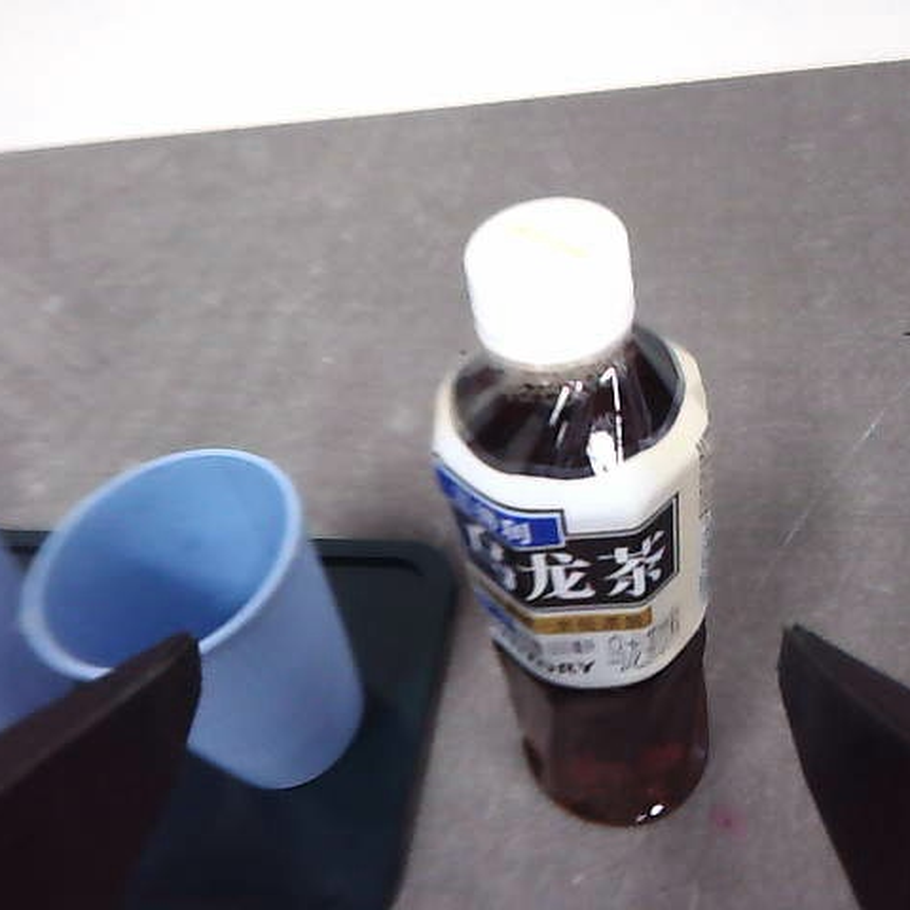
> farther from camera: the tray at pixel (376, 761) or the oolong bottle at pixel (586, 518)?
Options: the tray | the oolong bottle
the tray
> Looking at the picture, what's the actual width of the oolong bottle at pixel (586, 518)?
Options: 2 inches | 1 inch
2 inches
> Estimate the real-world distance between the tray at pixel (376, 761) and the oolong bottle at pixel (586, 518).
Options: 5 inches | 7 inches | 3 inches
7 inches
